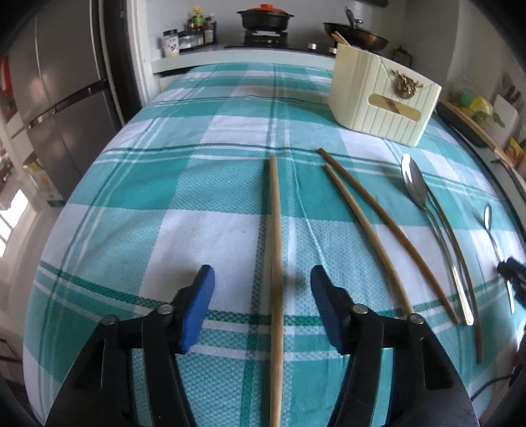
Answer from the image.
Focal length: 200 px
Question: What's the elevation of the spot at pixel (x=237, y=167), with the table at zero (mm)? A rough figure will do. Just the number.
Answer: 0

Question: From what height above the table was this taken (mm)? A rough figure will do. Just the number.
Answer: 124

